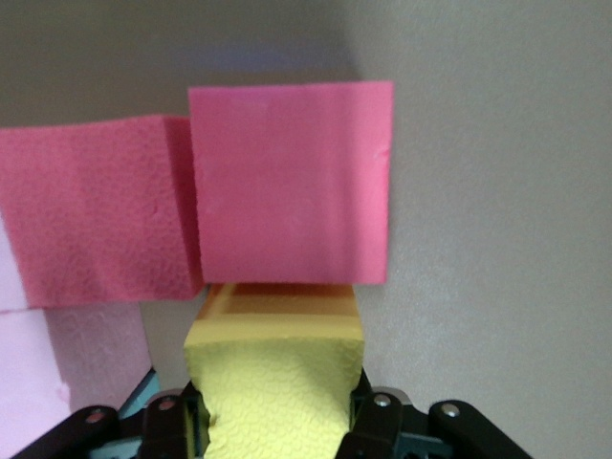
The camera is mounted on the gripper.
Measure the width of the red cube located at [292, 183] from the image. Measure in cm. 5.7 cm.
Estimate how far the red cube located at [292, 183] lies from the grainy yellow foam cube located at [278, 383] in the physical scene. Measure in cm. 6.3 cm.
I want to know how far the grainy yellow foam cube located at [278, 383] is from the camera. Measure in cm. 11.7 cm.
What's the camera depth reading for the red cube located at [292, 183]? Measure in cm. 10.9 cm.
